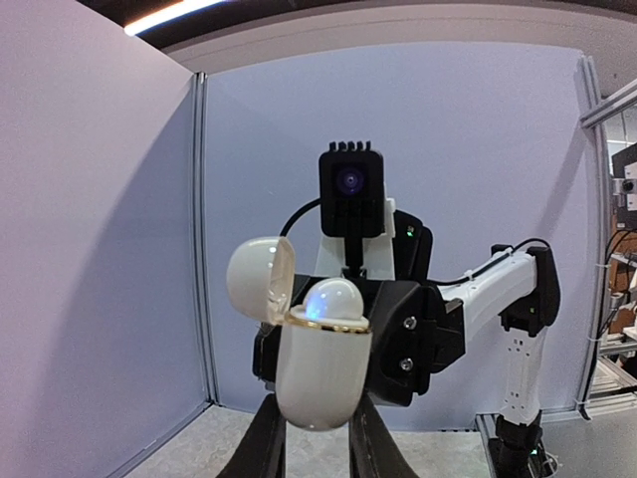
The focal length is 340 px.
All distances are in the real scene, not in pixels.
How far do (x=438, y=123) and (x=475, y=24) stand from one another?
1.908 m

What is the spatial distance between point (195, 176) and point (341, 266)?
2.565 feet

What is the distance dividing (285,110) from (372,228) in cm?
71.0

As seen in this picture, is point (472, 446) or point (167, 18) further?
point (167, 18)

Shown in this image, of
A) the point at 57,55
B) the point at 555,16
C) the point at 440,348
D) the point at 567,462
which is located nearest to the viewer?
the point at 440,348

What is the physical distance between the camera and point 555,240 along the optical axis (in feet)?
2.126

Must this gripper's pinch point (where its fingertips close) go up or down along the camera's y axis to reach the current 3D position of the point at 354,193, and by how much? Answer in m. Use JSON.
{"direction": "up", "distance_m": 0.075}

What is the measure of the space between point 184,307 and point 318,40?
215.0cm

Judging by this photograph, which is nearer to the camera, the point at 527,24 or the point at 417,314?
the point at 417,314

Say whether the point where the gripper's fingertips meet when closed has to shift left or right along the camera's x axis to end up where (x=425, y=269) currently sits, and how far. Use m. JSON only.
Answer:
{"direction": "right", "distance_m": 0.097}

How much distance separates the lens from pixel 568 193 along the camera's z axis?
2.080 feet

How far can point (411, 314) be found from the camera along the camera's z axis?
15.9 centimetres

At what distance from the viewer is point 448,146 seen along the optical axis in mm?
710

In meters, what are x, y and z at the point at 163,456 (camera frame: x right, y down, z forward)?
(-0.332, 0.484, 0.580)

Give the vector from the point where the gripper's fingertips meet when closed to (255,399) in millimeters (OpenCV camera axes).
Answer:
(-172, 413, 779)

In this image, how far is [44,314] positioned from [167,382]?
39.2 cm

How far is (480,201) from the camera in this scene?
0.697 metres

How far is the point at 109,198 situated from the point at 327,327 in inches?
26.43

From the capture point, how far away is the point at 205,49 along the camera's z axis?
244.5 cm

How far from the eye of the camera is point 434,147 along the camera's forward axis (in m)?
0.720

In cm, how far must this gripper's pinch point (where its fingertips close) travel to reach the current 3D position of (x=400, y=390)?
7.3

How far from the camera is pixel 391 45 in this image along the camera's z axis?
2.395ft

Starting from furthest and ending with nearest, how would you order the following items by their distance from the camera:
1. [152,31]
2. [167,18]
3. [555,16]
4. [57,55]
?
1. [152,31]
2. [167,18]
3. [555,16]
4. [57,55]

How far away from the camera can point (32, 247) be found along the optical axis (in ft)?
1.365

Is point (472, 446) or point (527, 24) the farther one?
point (527, 24)

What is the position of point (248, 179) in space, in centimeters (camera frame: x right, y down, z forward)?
(-17.3, -14.1, 84.8)

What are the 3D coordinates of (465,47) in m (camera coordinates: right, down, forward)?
(0.361, -0.454, 0.680)
